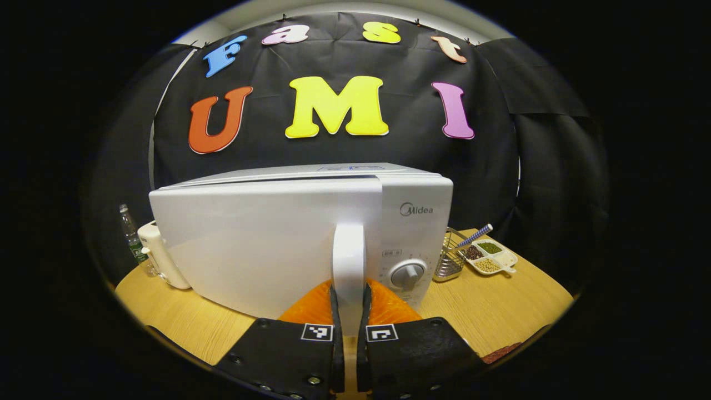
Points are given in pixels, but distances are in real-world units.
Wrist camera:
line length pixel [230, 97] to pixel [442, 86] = 841 mm
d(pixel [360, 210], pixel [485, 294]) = 334 mm
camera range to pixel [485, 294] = 230 mm
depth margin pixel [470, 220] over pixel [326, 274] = 478 mm
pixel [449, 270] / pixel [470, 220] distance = 438 mm
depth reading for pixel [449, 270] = 299 mm
